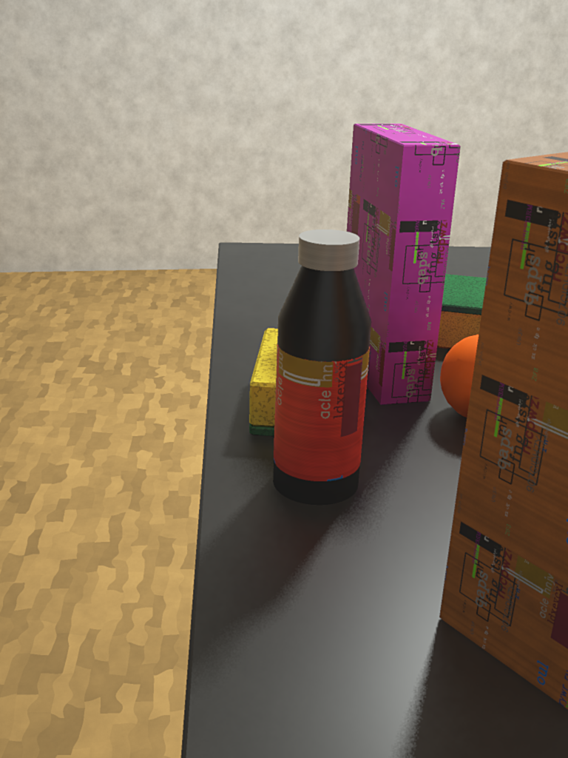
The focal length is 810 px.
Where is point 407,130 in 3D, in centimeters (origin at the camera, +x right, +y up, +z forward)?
(8.2, 16.5, 54.3)

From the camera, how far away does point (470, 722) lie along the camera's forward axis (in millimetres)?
307

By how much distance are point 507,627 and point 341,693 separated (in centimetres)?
7.2

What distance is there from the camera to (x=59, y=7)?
2.777 metres

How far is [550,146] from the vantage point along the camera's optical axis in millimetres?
3272

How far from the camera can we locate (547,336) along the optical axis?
280 millimetres

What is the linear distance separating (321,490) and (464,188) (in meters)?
3.049

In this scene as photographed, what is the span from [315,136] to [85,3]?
93.1cm

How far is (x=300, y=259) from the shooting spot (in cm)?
40.2

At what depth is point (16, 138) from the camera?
9.594 feet

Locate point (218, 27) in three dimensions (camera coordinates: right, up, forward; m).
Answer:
(-0.232, 1.243, 2.886)

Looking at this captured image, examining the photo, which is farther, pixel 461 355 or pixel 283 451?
pixel 461 355

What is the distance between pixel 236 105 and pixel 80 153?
1.957ft

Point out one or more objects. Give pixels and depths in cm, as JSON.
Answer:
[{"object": "box", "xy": [401, 250], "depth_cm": 51.0}]

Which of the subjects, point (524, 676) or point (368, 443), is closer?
point (524, 676)

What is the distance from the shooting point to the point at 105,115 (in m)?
2.944

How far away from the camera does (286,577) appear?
0.382m

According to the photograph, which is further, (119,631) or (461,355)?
(119,631)
